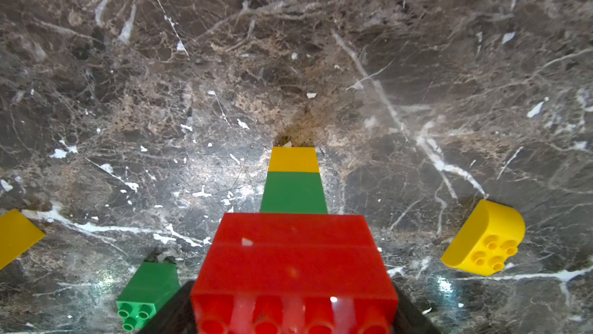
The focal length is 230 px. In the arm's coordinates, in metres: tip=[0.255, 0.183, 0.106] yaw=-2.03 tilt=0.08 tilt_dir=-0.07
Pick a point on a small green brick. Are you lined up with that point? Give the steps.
Small green brick: at (293, 189)
Going straight down, the gripper lands at: (290, 292)
Offset right in the picture ≈ 0.000 m
Offset up in the picture ≈ 0.020 m
Picture right, in the arm's axes = (cos(yaw), sin(yaw)) = (cos(-2.03), sin(-2.03)) = (-0.443, -0.896)
Picture up, in the arm's axes = (-sin(yaw), cos(yaw)) = (0.896, -0.443)
Move = offset right · picture right + offset up · picture up = 0.000 · (-0.443, -0.896) + 0.020 · (0.896, -0.443) = (0.018, -0.009) m
Goal = tip + move = (0.255, 0.183) + (0.018, -0.009) = (0.273, 0.174) m
Length of the move = √(0.018² + (-0.009)²) = 0.02012 m
Lined up (within 0.02 m)? 0.02012 ≥ 0.02, so no
